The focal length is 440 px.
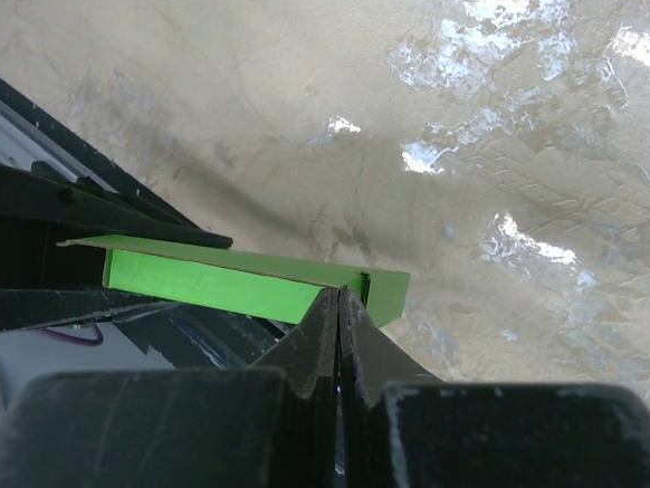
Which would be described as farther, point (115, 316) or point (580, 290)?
point (115, 316)

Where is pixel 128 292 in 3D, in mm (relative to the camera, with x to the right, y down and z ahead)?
(-95, 23, 216)

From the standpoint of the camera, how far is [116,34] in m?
0.377

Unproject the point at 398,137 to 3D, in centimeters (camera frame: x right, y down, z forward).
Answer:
(4.4, -6.3, 26.1)

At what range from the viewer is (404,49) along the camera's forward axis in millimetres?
246

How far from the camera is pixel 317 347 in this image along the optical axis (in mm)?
92

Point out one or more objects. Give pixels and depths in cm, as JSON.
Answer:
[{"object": "green box", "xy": [201, 281], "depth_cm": 19.0}]

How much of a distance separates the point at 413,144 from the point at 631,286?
13.6cm

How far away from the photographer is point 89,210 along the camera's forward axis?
0.216 meters

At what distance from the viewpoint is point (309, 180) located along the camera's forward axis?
303 mm

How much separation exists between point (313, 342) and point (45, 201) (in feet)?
0.560

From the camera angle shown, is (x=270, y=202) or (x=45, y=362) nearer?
(x=270, y=202)

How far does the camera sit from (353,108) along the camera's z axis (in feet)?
0.893

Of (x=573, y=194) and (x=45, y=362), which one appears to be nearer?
(x=573, y=194)

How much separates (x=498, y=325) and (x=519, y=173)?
0.089 meters

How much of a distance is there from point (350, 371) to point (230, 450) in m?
0.051

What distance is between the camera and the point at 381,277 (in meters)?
0.179

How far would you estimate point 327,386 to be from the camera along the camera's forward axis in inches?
2.87
